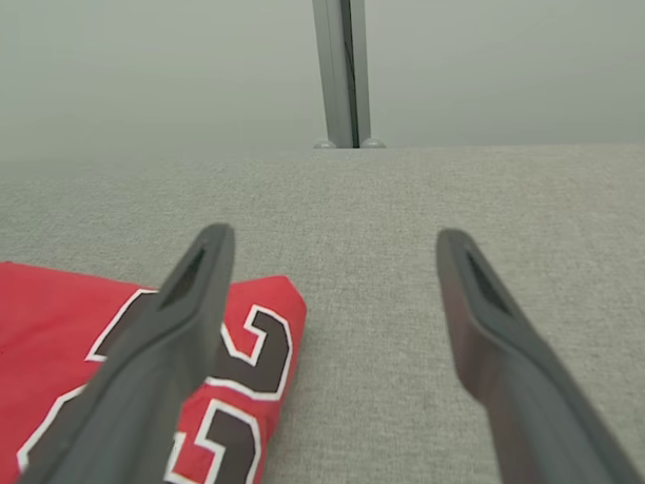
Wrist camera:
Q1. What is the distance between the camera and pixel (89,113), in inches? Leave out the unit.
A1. 31.0

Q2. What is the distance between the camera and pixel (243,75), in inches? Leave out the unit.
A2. 27.7

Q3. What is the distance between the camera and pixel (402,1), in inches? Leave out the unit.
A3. 24.2

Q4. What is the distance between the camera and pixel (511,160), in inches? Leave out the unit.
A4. 15.5

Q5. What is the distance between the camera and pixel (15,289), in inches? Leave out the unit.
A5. 9.7

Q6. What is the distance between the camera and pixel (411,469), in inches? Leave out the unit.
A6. 7.6

